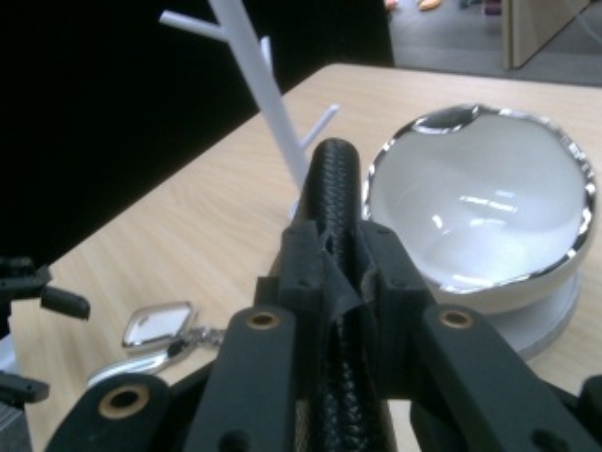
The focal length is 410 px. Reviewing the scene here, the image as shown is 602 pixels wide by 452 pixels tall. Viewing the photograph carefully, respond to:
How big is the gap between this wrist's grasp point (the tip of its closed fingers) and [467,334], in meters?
0.052

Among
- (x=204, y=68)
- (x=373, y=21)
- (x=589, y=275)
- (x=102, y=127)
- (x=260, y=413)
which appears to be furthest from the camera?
(x=373, y=21)

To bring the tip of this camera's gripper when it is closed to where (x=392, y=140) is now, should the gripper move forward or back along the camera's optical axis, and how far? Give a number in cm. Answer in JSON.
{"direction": "forward", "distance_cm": 15.6}

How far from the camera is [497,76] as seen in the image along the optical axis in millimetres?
1814

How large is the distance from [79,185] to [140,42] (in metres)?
0.347

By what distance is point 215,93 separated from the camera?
104.9 centimetres

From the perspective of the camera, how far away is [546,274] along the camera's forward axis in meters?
0.209

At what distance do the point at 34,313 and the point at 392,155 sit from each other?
0.449 m

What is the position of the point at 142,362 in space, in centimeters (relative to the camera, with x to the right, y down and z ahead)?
(-13.6, 11.7, 34.8)

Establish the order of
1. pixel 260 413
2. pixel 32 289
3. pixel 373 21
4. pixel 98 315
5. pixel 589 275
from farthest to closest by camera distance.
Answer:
pixel 373 21
pixel 98 315
pixel 32 289
pixel 589 275
pixel 260 413

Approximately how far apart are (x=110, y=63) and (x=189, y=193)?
527 mm

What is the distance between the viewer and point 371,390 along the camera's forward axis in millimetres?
81

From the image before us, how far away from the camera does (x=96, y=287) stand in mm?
464

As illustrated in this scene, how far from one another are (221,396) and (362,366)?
40 millimetres

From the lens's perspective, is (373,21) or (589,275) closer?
(589,275)

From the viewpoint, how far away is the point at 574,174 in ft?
0.758

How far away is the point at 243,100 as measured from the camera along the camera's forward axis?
3.665ft

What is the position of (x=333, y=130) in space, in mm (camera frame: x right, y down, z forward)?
(42, -121, 522)

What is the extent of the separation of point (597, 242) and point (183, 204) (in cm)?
43.2

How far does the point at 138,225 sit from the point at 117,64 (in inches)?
21.01

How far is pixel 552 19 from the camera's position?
6.129ft

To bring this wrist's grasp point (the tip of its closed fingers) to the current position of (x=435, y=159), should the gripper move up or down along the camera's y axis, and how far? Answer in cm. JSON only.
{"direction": "up", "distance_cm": 5.1}

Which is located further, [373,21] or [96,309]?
[373,21]

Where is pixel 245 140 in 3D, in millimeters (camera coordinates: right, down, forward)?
(-80, -123, 588)

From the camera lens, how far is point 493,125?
0.256m

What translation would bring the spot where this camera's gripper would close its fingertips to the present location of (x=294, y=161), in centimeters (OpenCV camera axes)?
(-1.4, -6.4, 25.1)

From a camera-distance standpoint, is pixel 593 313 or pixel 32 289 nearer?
pixel 593 313
